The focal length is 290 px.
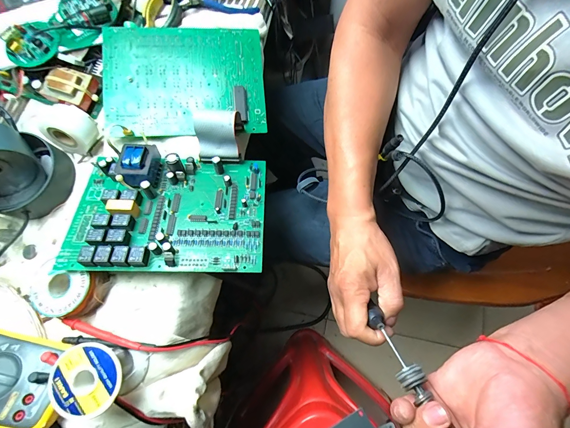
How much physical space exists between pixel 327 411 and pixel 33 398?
1.382ft

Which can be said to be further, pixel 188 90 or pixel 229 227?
pixel 188 90

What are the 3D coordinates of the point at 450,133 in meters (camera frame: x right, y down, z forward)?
(0.171, -0.083, 0.298)

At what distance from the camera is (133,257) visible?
0.310 metres

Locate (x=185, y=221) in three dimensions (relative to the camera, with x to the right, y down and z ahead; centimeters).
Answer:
(-12.0, 0.9, 35.0)

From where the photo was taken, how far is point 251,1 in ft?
1.582

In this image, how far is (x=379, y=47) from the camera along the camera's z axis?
1.050 feet

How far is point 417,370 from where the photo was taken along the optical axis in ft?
0.768

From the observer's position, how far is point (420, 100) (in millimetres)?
332

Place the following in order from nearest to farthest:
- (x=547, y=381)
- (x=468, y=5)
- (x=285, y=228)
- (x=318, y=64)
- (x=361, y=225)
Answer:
(x=547, y=381) → (x=468, y=5) → (x=361, y=225) → (x=285, y=228) → (x=318, y=64)

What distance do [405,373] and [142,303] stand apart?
0.289m

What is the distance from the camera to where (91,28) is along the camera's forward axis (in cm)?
39.1

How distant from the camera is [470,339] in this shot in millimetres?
892

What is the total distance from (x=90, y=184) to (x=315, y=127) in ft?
1.318

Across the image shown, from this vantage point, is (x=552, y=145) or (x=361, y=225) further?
(x=361, y=225)

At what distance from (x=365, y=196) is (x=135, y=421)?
35.3 cm

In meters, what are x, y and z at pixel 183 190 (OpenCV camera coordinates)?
(-0.131, -0.030, 0.373)

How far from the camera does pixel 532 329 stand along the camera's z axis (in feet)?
0.773

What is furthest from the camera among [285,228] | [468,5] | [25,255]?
[285,228]

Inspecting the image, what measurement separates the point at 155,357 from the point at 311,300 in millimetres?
697

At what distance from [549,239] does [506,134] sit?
172 mm

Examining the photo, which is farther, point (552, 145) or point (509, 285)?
point (509, 285)

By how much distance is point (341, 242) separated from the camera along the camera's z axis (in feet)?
1.065
